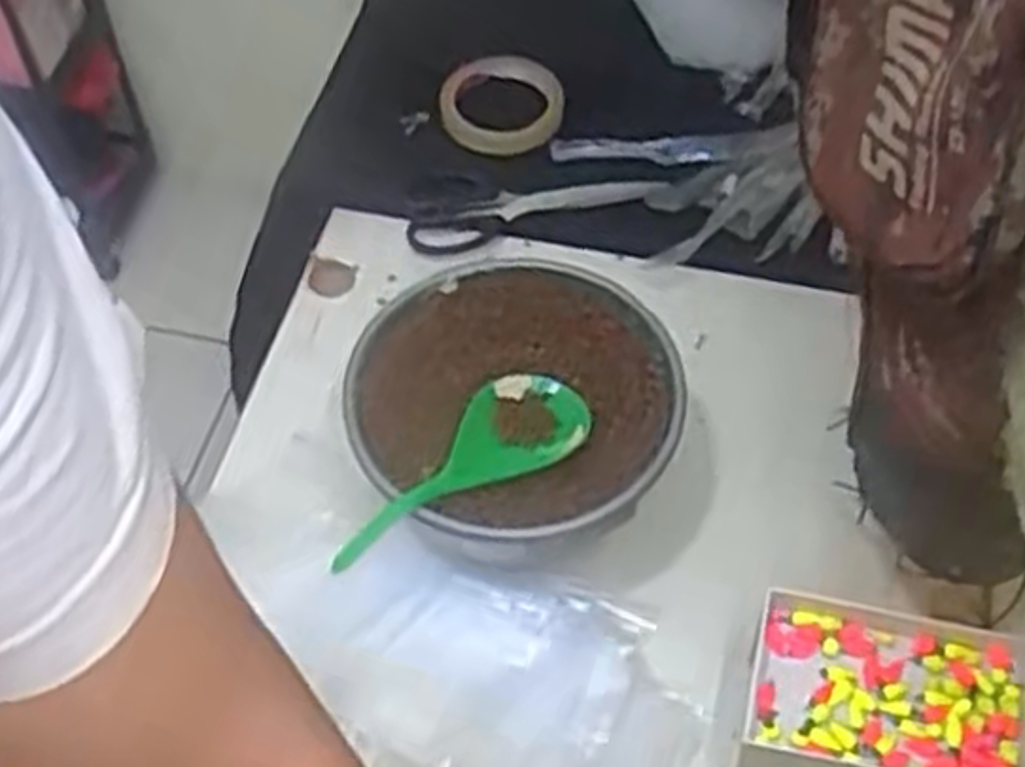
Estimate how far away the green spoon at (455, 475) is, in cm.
73.9
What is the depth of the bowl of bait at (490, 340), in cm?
79.0
